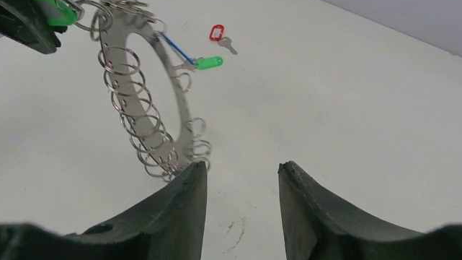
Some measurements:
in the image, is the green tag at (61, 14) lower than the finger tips No.
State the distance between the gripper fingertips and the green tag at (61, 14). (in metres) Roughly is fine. It measures 0.12 metres.
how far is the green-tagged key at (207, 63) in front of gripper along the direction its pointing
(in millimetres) The green-tagged key at (207, 63) is 348 millimetres ahead.
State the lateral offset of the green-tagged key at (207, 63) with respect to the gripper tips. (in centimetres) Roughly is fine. Something like 6 centimetres left.
